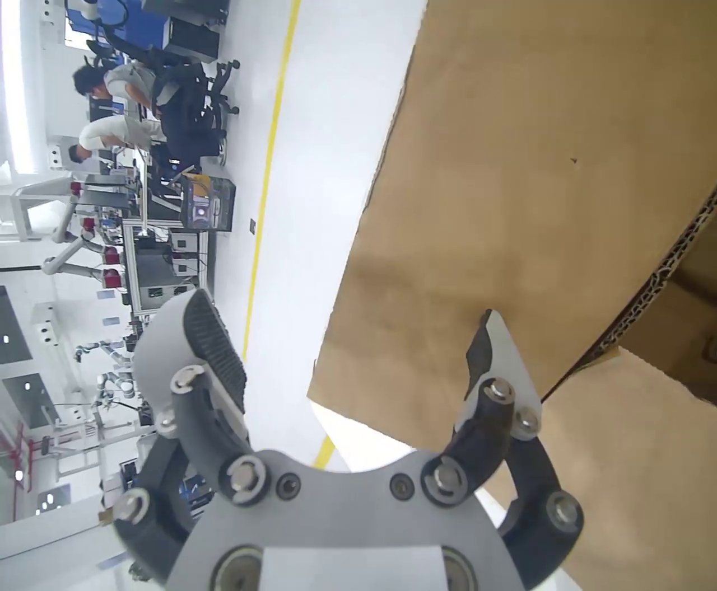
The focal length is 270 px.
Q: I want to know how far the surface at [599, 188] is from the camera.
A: 3.7 inches
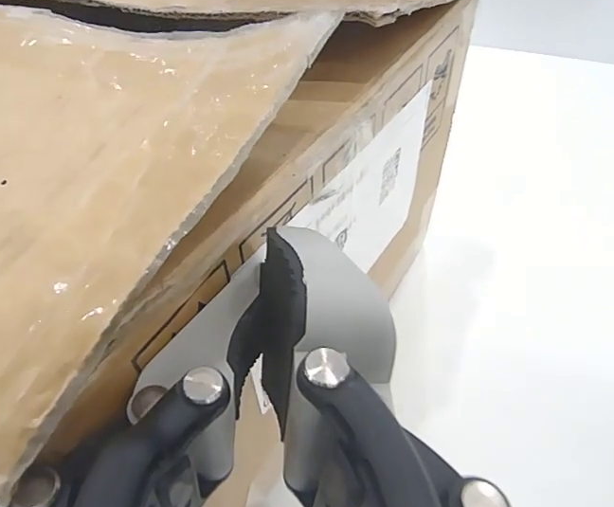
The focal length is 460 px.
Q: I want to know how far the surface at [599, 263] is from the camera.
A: 11.4 inches
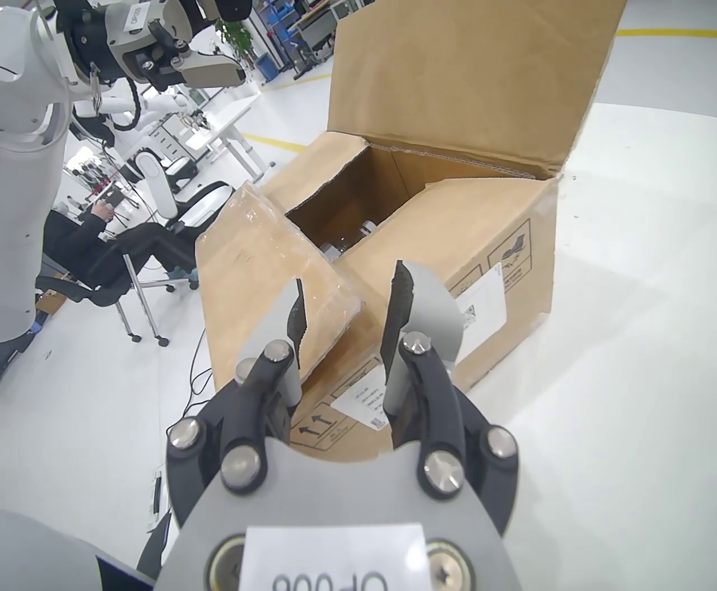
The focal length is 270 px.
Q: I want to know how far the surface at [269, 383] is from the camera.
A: 3.0 inches
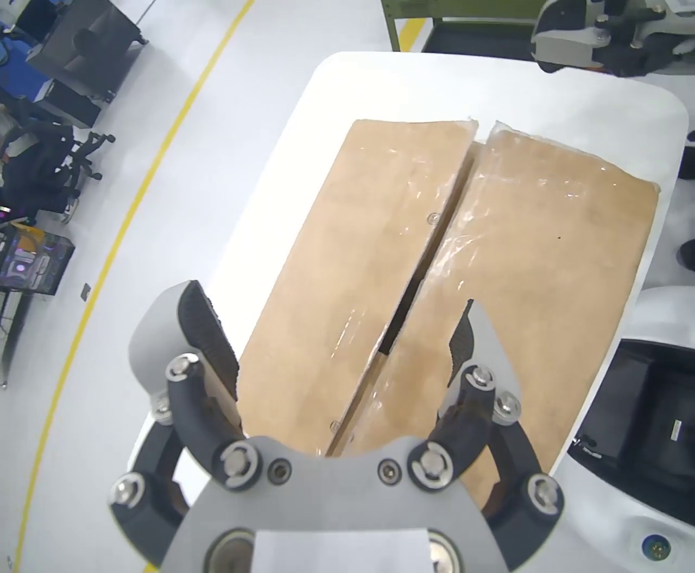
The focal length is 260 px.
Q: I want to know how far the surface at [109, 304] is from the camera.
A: 64.8 inches
